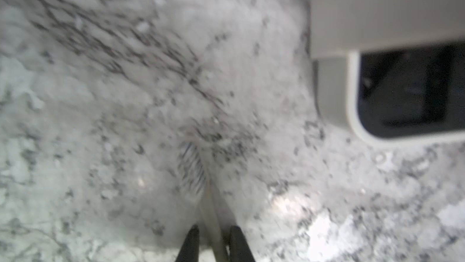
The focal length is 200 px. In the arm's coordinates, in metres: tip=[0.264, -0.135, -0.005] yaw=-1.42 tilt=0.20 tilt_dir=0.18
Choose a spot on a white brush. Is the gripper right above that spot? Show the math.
White brush: pixel (205, 197)
Spot straight below the gripper: (210, 236)
Error right in the picture ≈ -0.002 m
Error up in the picture ≈ 0.027 m
Picture right, in the arm's axes = (cos(yaw), sin(yaw)) = (cos(-1.42), sin(-1.42)) = (0.150, -0.989)
Picture up, in the arm's axes = (-sin(yaw), cos(yaw)) = (0.989, 0.150)
Move = error right × picture right + error up × picture up = -0.002 × (0.150, -0.989) + 0.027 × (0.989, 0.150) = (0.026, 0.006) m
Goal = tip + move = (0.264, -0.135) + (0.026, 0.006) = (0.290, -0.129) m
Length of the move = √(0.026² + 0.006²) = 0.027 m
Lined up (within 0.02 m)? 0.027 ≥ 0.02, so no
